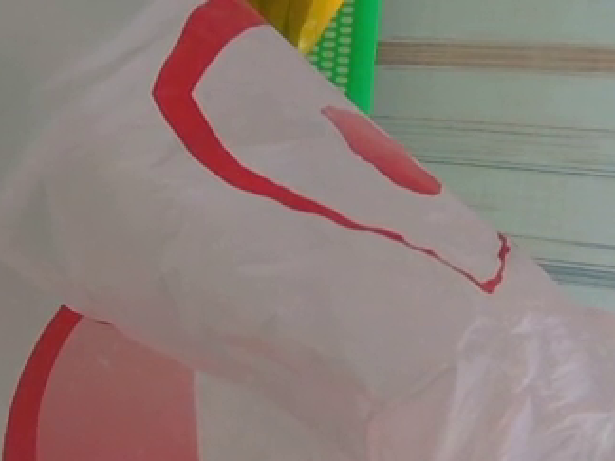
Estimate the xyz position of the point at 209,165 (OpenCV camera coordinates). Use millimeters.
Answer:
(-16, -11, 130)

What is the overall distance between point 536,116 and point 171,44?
0.71 meters

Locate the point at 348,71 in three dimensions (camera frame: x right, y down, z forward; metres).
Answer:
(0.033, -0.122, 0.583)

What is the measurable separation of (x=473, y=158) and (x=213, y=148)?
2.360 ft

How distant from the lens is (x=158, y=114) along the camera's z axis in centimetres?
13.5

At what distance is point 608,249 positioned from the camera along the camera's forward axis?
758 millimetres

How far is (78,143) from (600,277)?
0.72m

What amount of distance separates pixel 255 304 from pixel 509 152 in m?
0.73

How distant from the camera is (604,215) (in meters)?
0.76

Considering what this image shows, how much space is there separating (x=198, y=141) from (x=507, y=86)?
728mm

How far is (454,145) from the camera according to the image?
82.9 cm

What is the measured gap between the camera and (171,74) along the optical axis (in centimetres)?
13.9

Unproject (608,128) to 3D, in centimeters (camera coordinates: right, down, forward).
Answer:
(31.7, -10.8, 76.1)

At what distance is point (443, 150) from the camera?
834 millimetres

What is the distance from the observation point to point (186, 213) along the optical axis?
126mm

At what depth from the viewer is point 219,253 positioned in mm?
122

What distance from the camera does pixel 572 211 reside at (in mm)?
775
